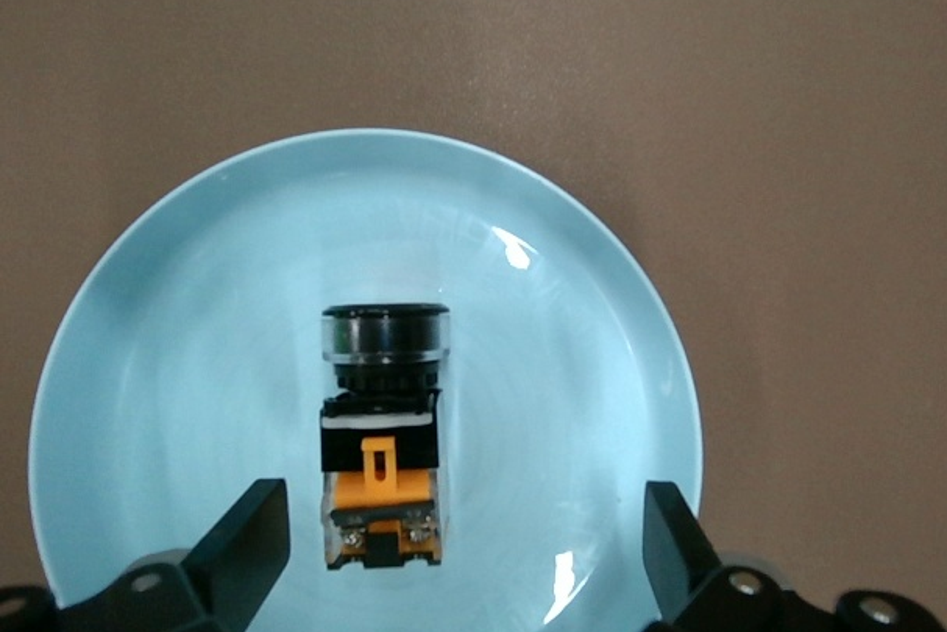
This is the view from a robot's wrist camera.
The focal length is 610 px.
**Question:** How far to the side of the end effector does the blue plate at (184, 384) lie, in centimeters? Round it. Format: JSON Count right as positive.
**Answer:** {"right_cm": -9}

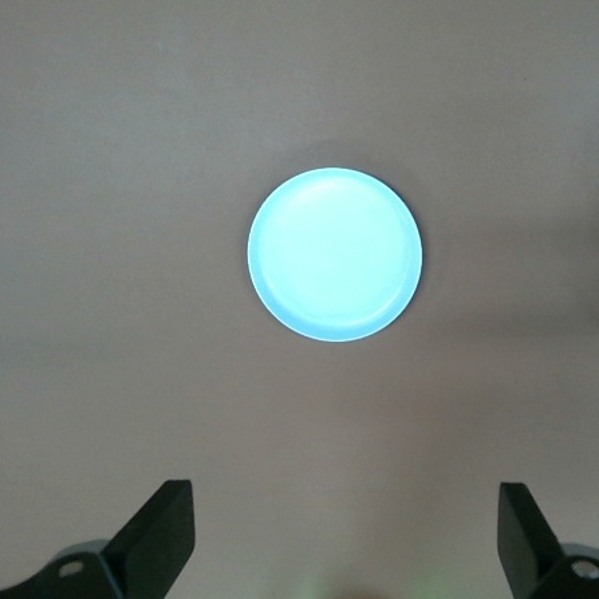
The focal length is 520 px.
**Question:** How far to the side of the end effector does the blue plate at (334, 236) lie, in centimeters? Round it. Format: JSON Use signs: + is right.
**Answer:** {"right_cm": -4}

